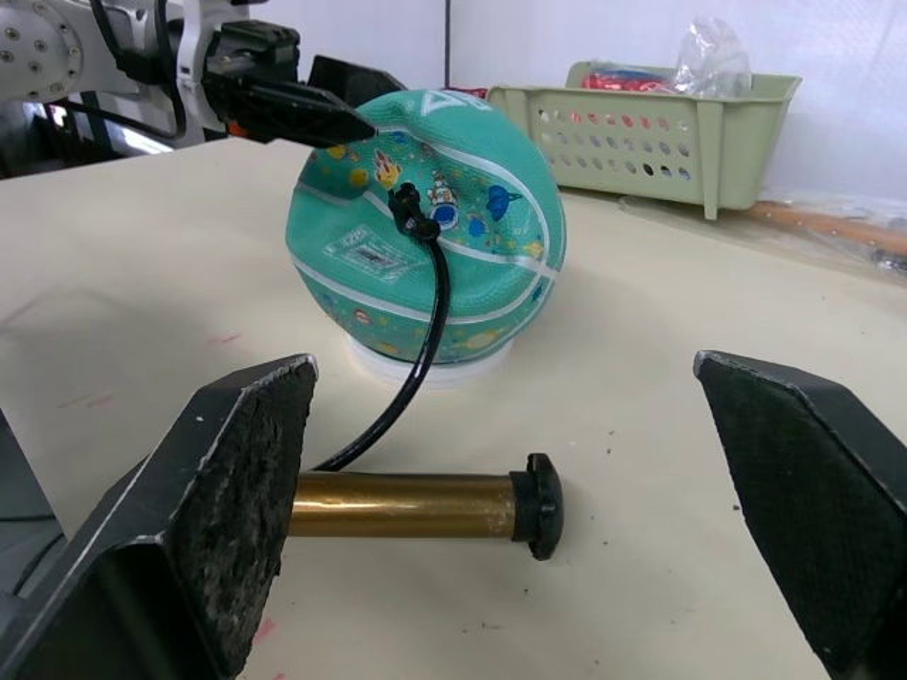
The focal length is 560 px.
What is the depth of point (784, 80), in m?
0.593
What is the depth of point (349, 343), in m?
0.386
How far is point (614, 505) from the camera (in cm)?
27.3
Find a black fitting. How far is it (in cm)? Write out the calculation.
Pixel: (536, 488)
Edges: (536, 453), (538, 560)
Apparent span = sqrt((538 - 536)**2 + (560 - 453)**2) = 107 px
Physical span ~ 4.6 cm
Depth = focal length * physical span / apparent span = 560 * 4.6 / 107 = 24.1 cm
